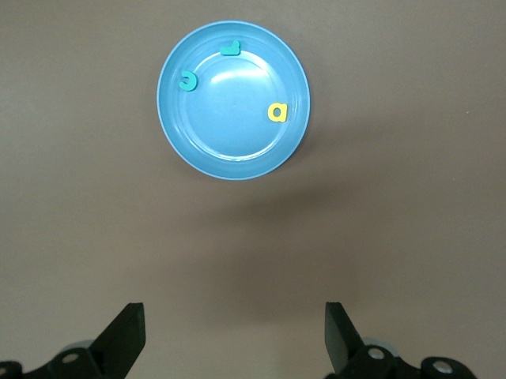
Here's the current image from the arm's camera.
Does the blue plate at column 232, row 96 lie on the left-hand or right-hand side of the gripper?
Left.
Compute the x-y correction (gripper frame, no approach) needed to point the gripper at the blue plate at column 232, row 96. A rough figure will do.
Left by 1 inch; up by 7 inches.
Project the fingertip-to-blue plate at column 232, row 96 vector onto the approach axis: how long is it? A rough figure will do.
10 inches.
